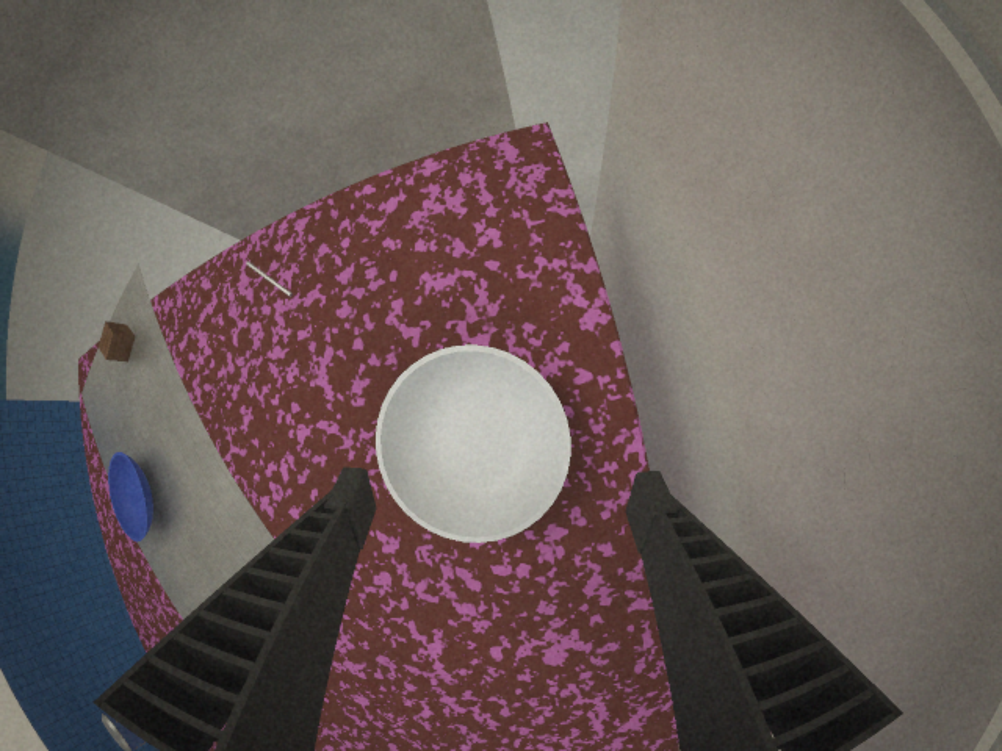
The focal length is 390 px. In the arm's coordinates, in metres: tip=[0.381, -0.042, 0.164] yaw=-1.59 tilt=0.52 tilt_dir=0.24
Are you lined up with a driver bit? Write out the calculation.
Driver bit: at (270, 279)
Going straight down, the gripper lands at: (529, 448)
Error right in the image ~ -0.189 m
Error up in the image ~ 0.109 m
Image right, in the arm's axes = (cos(yaw), sin(yaw)) = (cos(-1.59), sin(-1.59)) = (-0.019, -1.000)
Image up, in the arm's axes = (-sin(yaw), cos(yaw)) = (1.000, -0.019)
Move = error right * image right + error up * image up = -0.189 * (-0.019, -1.000) + 0.109 * (1.000, -0.019) = (0.113, 0.187) m
Goal = tip + move = (0.381, -0.042) + (0.113, 0.187) = (0.494, 0.145) m
Length of the move = sqrt(0.113**2 + 0.187**2) = 0.218 m
Lined up (within 0.02 m)? 0.218 >= 0.02, so no
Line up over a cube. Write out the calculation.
Cube: at (116, 341)
Going straight down, the gripper lands at: (529, 448)
Error right in the image ~ -0.404 m
Error up in the image ~ 0.070 m
Image right, in the arm's axes = (cos(yaw), sin(yaw)) = (cos(-1.59), sin(-1.59)) = (-0.019, -1.000)
Image up, in the arm's axes = (-sin(yaw), cos(yaw)) = (1.000, -0.019)
Move = error right * image right + error up * image up = -0.404 * (-0.019, -1.000) + 0.070 * (1.000, -0.019) = (0.078, 0.403) m
Goal = tip + move = (0.381, -0.042) + (0.078, 0.403) = (0.459, 0.361) m
Length of the move = sqrt(0.078**2 + 0.403**2) = 0.410 m
Lined up before moving (within 0.02 m)? 0.410 >= 0.02, so no
